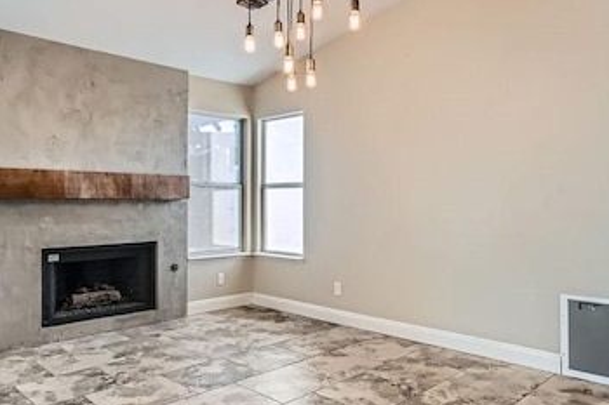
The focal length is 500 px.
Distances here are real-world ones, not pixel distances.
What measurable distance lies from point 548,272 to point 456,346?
99 cm

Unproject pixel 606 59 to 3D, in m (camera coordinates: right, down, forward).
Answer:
(2.00, -0.94, 3.18)

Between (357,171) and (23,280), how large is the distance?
3.02 meters

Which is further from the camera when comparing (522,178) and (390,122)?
(390,122)

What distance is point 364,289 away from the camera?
473 centimetres

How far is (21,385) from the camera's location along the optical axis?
11.2 ft

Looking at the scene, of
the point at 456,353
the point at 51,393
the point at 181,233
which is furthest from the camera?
the point at 181,233

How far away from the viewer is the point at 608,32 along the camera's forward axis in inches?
125

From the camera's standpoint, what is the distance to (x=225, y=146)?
5795 millimetres

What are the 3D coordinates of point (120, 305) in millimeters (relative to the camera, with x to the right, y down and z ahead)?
(-1770, 997, 4959)

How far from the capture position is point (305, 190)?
17.3 feet

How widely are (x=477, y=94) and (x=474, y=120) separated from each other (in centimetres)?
20

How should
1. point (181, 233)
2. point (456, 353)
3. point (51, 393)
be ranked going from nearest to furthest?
point (51, 393), point (456, 353), point (181, 233)

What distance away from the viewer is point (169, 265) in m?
5.15

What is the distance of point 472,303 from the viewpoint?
392 centimetres

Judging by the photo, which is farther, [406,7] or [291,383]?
[406,7]

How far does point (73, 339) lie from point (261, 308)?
1.94m

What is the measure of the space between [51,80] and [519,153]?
389 cm

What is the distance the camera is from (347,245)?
489 centimetres

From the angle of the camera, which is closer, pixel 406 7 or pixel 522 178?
pixel 522 178

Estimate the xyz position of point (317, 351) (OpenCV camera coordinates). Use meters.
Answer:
(0.12, 1.21, 4.04)

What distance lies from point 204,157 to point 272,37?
1604 mm

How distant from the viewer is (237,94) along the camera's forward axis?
5.73 metres
